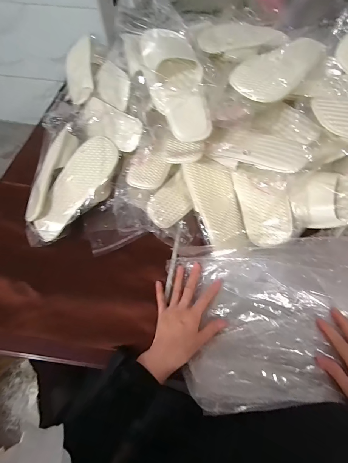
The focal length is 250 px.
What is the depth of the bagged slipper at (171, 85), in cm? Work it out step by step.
Edge pixels: (166, 29), (186, 143)
Real size across the view ≈ 20.7 cm
Apparent size = √((186 - 166)² + (143 - 29)²) = 116 px
Depth = focal length · real size / apparent size = 250 · 20.7 / 116 = 44.6 cm
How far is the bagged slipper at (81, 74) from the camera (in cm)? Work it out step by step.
Edge pixels: (77, 41), (81, 104)
Real size across the view ≈ 17.5 cm
Apparent size = √((81 - 77)² + (104 - 41)²) = 63 px
Depth = focal length · real size / apparent size = 250 · 17.5 / 63 = 69.4 cm
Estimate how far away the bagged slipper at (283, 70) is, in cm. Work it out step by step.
Edge pixels: (230, 85), (326, 45)
Real size across the view ≈ 19.9 cm
Apparent size = √((326 - 230)² + (85 - 45)²) = 104 px
Depth = focal length · real size / apparent size = 250 · 19.9 / 104 = 47.8 cm
